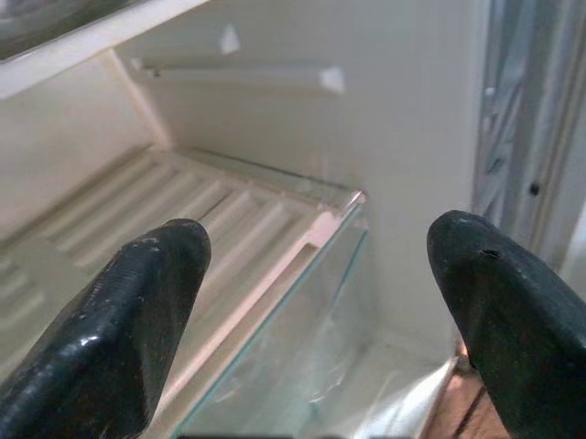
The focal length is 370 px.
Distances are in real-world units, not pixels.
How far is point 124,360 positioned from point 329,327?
27.9 centimetres

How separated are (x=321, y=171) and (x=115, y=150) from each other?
0.248 metres

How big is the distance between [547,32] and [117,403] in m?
0.208

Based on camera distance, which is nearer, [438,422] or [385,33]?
[385,33]

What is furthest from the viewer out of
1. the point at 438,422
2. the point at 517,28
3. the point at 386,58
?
the point at 438,422

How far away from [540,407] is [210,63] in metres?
0.295

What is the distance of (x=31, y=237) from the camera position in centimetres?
34.4

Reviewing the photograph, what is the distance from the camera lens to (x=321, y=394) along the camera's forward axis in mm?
366

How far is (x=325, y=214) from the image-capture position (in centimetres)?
25.2

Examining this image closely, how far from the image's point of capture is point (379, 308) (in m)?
0.387

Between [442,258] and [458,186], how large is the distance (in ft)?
0.562

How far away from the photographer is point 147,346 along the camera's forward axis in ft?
0.219

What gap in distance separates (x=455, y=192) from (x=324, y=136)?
9.9 cm

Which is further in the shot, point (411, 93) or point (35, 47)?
point (411, 93)

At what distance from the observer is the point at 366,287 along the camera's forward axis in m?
0.353

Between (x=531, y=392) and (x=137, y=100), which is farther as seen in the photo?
(x=137, y=100)

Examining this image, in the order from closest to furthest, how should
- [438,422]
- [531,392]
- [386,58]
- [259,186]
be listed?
1. [531,392]
2. [386,58]
3. [259,186]
4. [438,422]

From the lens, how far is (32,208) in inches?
14.79

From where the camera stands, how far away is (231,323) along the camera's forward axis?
0.205m

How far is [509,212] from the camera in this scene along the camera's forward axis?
236 millimetres

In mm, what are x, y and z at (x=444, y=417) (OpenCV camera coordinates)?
(161, 214, 398)

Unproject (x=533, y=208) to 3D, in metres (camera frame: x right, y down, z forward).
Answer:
(0.145, -0.006, 0.226)

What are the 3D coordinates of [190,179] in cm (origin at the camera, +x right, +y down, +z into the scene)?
(-9.7, -3.6, 35.0)
